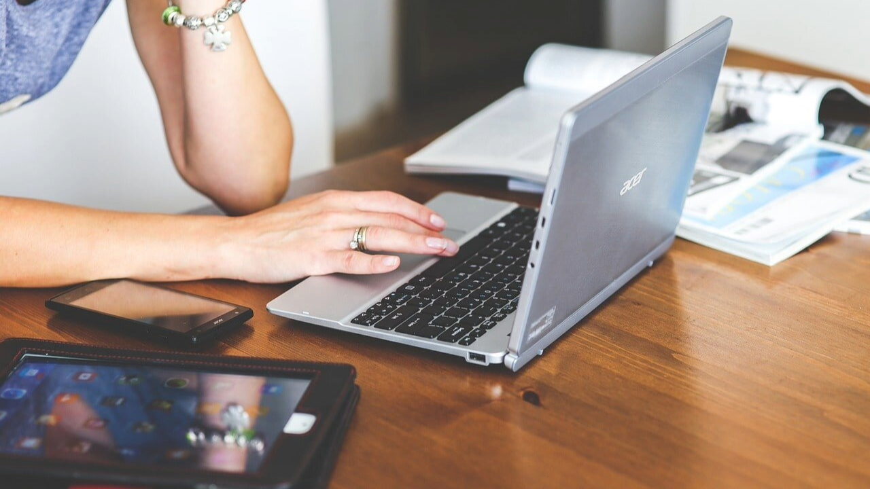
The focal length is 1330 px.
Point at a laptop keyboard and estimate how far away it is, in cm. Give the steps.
Location: (462, 287)
Edges: (361, 325), (537, 221)
Apparent size = sqrt((537 - 361)**2 + (325 - 221)**2) = 204 px
Actual size ~ 12.7 cm
Distance = focal length * actual size / apparent size = 1330 * 12.7 / 204 = 82.8 cm
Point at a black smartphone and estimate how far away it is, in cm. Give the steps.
Location: (151, 311)
Edges: (47, 300), (252, 316)
Apparent size = sqrt((252 - 47)**2 + (316 - 300)**2) = 206 px
Actual size ~ 12.7 cm
Distance = focal length * actual size / apparent size = 1330 * 12.7 / 206 = 82.0 cm
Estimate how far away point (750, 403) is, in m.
0.735
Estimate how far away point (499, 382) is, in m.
0.751
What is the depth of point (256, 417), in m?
0.689
